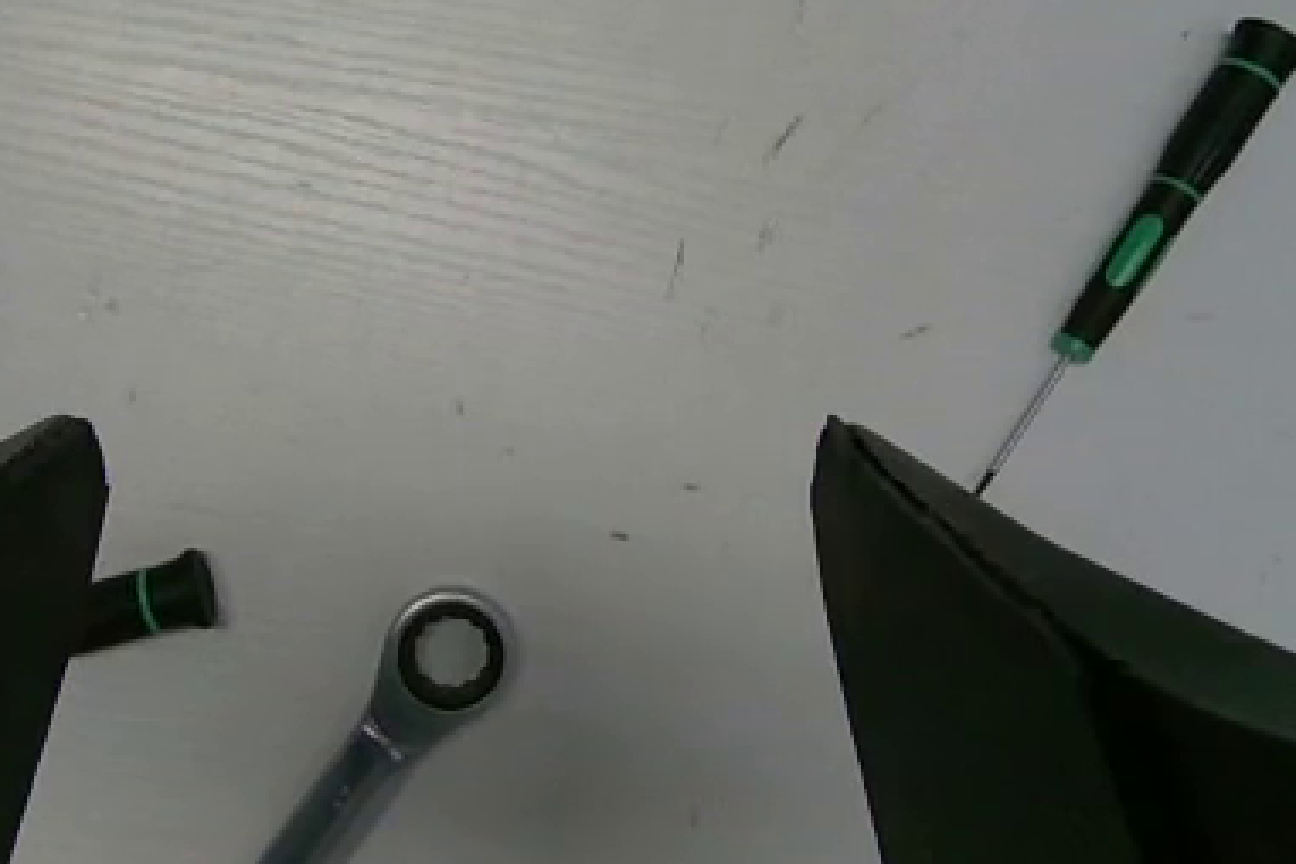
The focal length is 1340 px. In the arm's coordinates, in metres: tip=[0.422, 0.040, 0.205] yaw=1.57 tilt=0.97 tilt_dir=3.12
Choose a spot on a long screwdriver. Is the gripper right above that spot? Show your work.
Long screwdriver: pixel (1263, 56)
Going straight down, the gripper lands at: (459, 432)
Offset right in the image ≈ 0.204 m
Offset up in the image ≈ 0.097 m
Image right, in the arm's axes = (cos(yaw), sin(yaw)) = (cos(1.57), sin(1.57)) = (0.001, 1.000)
Image up, in the arm's axes = (-sin(yaw), cos(yaw)) = (-1.000, 0.001)
Move = offset right × image right + offset up × image up = 0.204 × (0.001, 1.000) + 0.097 × (-1.000, 0.001) = (-0.097, 0.204) m
Goal = tip + move = (0.422, 0.040) + (-0.097, 0.204) = (0.325, 0.244) m
Length of the move = √((-0.097)² + 0.204²) = 0.226 m
Lined up (within 0.02 m)? 0.226 ≥ 0.02, so no
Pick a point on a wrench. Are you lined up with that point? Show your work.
Wrench: pixel (416, 712)
Going straight down, the gripper lands at: (459, 432)
Offset right in the image ≈ -0.010 m
Offset up in the image ≈ -0.069 m
Image right, in the arm's axes = (cos(yaw), sin(yaw)) = (cos(1.57), sin(1.57)) = (0.001, 1.000)
Image up, in the arm's axes = (-sin(yaw), cos(yaw)) = (-1.000, 0.001)
Move = offset right × image right + offset up × image up = -0.010 × (0.001, 1.000) + (-0.069) × (-1.000, 0.001) = (0.069, -0.010) m
Goal = tip + move = (0.422, 0.040) + (0.069, -0.010) = (0.491, 0.030) m
Length of the move = √(0.069² + (-0.010)²) = 0.070 m
Lined up (within 0.02 m)? 0.070 ≥ 0.02, so no
